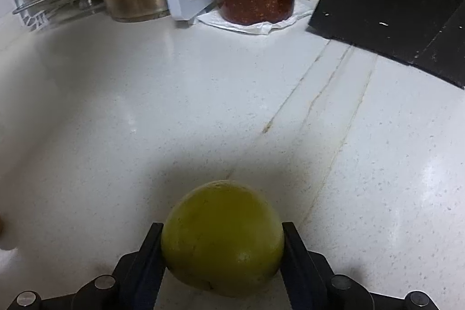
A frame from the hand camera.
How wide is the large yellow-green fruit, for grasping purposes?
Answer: 4.3 centimeters.
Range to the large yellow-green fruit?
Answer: 8.7 centimeters.
